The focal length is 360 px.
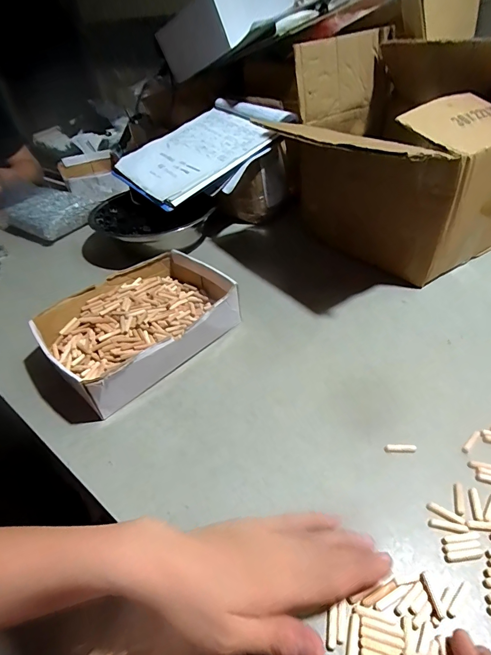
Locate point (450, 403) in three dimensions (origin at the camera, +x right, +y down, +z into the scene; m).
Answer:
(0.232, 0.085, 0.408)

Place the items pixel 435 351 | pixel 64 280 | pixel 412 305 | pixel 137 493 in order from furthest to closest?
pixel 64 280 > pixel 412 305 > pixel 435 351 > pixel 137 493

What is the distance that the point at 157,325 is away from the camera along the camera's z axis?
19.76 inches

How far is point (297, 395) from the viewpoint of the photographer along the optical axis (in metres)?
0.436

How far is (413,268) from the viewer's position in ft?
1.877

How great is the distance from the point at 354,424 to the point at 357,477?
0.063 metres

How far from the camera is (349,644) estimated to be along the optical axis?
10.17 inches

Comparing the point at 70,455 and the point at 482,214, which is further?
the point at 482,214

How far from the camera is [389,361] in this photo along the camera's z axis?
466mm

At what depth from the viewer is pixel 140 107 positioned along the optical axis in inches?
39.57

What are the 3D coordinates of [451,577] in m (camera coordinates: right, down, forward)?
(0.163, 0.198, 0.286)

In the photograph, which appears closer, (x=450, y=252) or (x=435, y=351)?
(x=435, y=351)

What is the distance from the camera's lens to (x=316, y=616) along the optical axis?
0.271 meters

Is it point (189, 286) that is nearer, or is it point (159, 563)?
point (159, 563)

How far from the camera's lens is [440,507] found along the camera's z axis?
1.058 feet

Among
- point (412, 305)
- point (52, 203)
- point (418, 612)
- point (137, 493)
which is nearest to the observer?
point (418, 612)

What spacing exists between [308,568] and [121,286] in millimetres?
450

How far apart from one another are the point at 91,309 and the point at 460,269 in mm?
594

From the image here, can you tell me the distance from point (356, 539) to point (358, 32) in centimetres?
74.8

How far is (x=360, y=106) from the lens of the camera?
26.62 inches

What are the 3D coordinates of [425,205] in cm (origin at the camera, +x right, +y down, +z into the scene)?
(26.2, -17.6, 52.4)

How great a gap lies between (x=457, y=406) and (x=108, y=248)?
62.7 centimetres

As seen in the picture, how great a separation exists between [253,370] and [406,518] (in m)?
0.229
